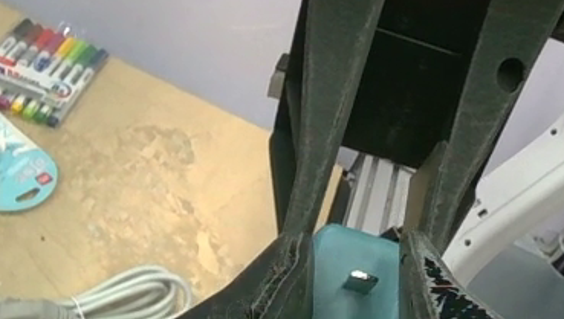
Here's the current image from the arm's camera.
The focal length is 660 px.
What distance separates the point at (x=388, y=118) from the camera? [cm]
Close to 21.6 cm.
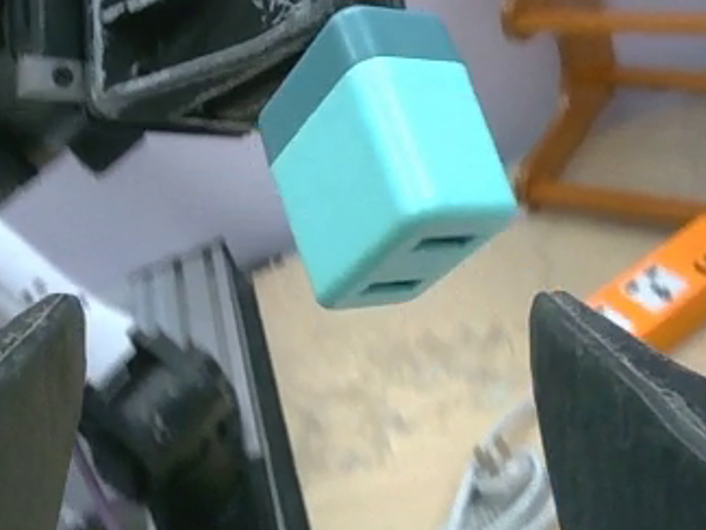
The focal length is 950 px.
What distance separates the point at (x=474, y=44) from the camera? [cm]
Close to 81.6 cm.
